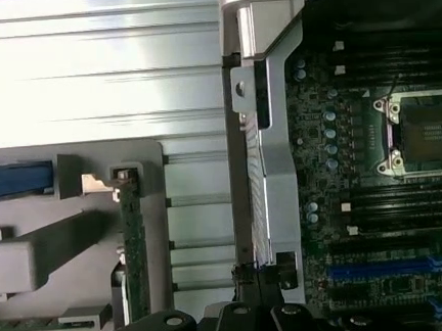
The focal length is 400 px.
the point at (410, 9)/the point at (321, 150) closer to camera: the point at (410, 9)
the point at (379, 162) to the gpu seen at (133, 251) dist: 9 inches
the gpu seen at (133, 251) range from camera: 12 inches
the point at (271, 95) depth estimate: 9 inches
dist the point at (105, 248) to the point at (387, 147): 11 inches
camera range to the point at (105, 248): 15 inches
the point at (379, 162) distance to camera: 14 inches
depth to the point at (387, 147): 14 inches
